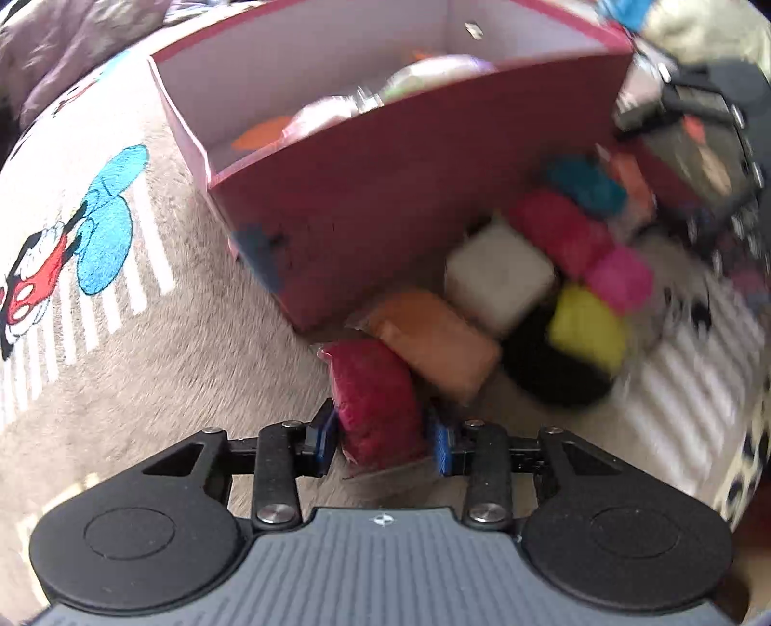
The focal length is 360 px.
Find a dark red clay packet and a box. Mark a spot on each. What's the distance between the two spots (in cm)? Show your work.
Dark red clay packet: at (380, 399), depth ≈ 13.0 cm
Box: at (410, 193), depth ≈ 14.2 cm
Gap in the image plane ≈ 8.2 cm
Depth gap = 14.2 − 13.0 = 1.2 cm
Total distance = √(gap in the image plane² + depth gap²) = √(8.2² + 1.2²) = 8.3 cm
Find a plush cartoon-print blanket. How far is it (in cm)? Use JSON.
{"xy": [119, 337], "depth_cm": 18.4}
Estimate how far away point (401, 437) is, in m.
0.128
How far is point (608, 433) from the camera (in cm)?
15.0
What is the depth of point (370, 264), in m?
0.167
